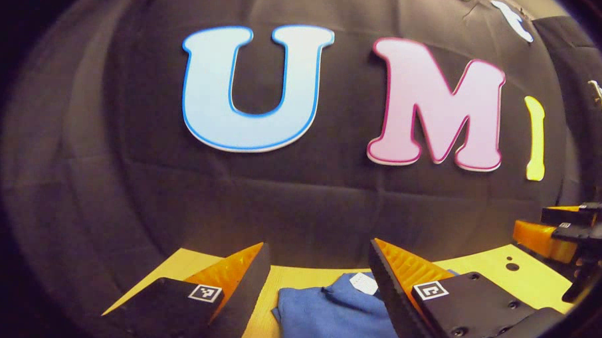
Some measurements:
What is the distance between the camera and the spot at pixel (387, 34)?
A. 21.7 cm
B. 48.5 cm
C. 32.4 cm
C.
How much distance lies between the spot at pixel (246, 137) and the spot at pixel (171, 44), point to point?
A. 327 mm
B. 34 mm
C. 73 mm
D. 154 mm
A.
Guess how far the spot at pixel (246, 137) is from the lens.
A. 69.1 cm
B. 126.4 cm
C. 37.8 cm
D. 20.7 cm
C.
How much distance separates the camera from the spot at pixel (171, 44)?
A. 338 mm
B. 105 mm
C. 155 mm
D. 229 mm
A.
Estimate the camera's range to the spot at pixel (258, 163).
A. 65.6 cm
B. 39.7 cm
B.
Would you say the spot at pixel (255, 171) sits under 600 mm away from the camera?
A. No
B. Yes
B.
